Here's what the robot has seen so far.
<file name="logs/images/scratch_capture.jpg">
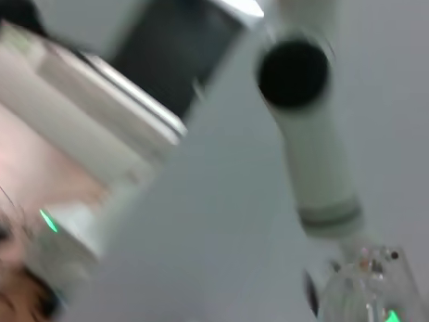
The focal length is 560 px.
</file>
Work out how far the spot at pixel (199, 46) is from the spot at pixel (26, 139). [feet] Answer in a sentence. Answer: In the real scene, the spot at pixel (199, 46) and the spot at pixel (26, 139) are separated by 4 feet, point to point.
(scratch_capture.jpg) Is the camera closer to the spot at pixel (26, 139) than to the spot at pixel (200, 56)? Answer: yes
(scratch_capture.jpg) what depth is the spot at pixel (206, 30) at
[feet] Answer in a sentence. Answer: The spot at pixel (206, 30) has a depth from the camera of 13 feet.
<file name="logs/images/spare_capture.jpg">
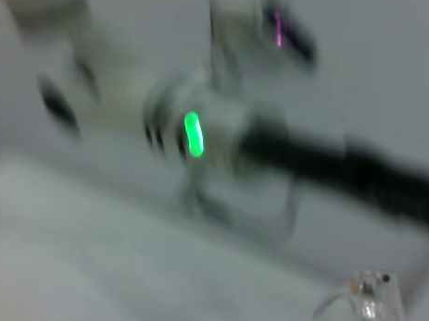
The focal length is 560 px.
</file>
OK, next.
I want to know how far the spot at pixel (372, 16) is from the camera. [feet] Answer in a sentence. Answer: The scene depth at the spot at pixel (372, 16) is 2 feet.
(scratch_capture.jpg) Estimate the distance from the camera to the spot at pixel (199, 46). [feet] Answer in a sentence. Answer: The scene depth at the spot at pixel (199, 46) is 13 feet.
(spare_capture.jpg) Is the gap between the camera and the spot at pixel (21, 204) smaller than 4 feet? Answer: yes
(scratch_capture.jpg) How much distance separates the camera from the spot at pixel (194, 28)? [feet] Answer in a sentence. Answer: From the lens, the spot at pixel (194, 28) is about 13 feet away.
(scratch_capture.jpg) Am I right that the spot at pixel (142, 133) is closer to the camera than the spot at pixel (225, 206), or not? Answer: no
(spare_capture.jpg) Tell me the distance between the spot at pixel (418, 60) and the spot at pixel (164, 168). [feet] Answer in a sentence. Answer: A straight line from the spot at pixel (418, 60) to the spot at pixel (164, 168) would be 1 foot long.
